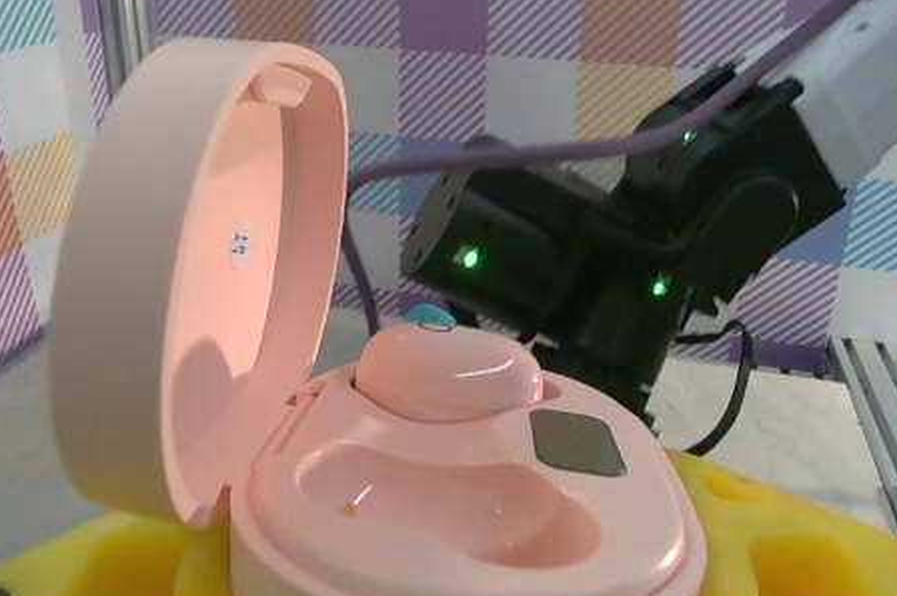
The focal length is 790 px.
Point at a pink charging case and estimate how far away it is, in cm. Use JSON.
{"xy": [519, 545], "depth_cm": 6.2}
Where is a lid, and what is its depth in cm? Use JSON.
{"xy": [167, 285], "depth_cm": 5.5}
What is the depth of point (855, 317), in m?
0.755
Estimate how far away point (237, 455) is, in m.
0.078
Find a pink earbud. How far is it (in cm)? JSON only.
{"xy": [425, 371], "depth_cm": 8.1}
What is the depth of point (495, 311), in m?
0.326
